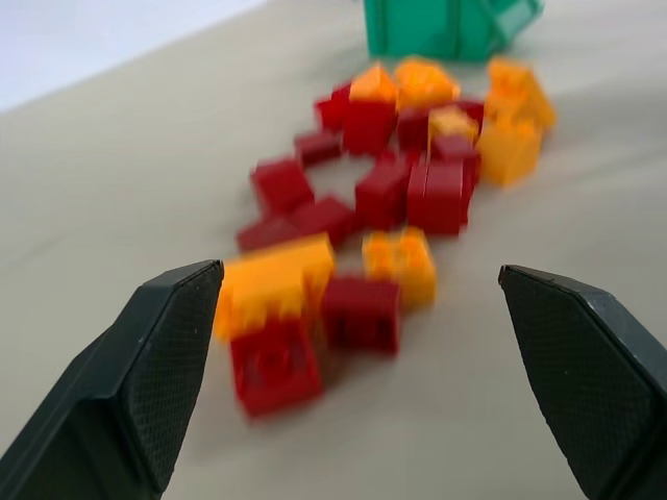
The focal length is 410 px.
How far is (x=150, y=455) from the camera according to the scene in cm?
6.5

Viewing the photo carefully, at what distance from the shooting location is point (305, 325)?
0.171 m

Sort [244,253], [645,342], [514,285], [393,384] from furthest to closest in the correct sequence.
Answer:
[244,253], [393,384], [514,285], [645,342]

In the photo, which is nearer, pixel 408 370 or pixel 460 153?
pixel 408 370

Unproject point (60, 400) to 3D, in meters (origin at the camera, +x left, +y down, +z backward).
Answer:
(0.037, 0.021, -0.056)

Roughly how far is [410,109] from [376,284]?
0.537ft

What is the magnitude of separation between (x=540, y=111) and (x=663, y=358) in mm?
249

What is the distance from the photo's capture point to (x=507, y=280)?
102mm

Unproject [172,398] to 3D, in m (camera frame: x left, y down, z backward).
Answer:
(0.029, 0.026, -0.073)

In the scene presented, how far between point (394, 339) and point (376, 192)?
83 mm

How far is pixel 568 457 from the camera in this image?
0.075 m

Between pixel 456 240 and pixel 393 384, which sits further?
pixel 456 240

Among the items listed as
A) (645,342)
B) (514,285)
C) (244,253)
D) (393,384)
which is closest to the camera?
(645,342)

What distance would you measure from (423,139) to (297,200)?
9.7 centimetres

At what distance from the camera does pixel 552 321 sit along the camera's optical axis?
7.9cm

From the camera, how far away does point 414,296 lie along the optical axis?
0.187m

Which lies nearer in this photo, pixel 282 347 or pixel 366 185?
pixel 282 347

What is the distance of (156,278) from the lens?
8.2 centimetres

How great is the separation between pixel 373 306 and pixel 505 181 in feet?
0.467

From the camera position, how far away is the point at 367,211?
0.227 metres

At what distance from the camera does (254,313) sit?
0.539ft

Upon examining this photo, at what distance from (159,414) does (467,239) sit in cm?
18.7

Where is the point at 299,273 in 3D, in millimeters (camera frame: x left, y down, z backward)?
(14, 9, -173)
